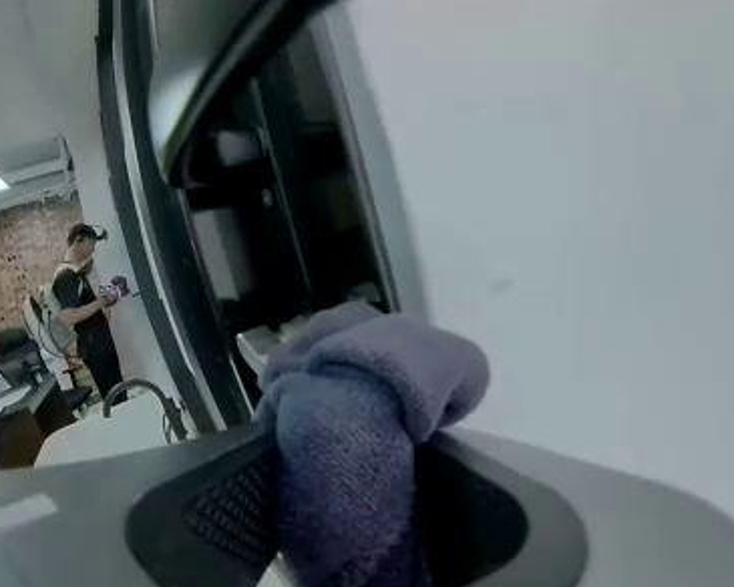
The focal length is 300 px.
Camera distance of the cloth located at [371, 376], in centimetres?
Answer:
About 8.5 cm.
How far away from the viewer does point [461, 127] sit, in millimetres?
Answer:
About 81 mm.
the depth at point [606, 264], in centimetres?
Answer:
About 6.7 cm.
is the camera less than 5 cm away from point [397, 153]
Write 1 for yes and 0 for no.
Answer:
0
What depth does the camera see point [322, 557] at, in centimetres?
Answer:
About 7.5 cm.
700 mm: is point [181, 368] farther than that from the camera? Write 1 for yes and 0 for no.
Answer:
1
